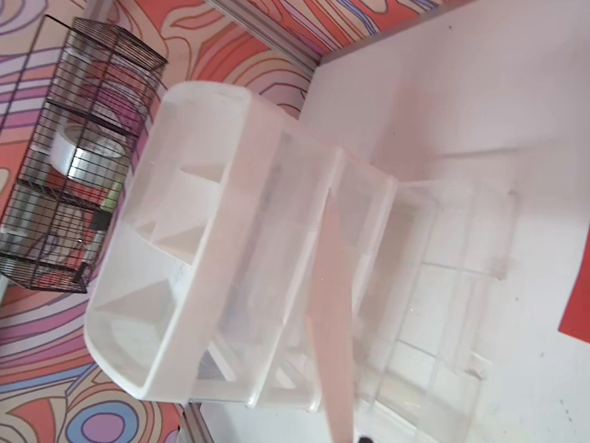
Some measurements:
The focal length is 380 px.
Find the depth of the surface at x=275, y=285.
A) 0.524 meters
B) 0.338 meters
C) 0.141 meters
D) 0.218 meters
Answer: B)
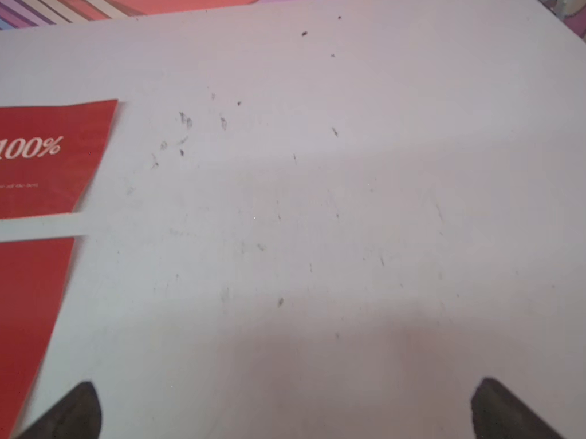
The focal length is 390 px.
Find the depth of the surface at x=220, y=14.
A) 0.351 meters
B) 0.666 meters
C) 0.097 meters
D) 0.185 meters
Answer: A)
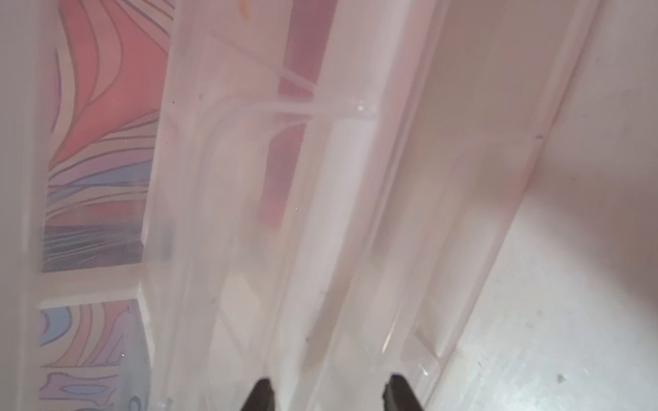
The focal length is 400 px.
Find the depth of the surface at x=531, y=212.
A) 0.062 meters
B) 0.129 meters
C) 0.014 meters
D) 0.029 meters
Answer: B)
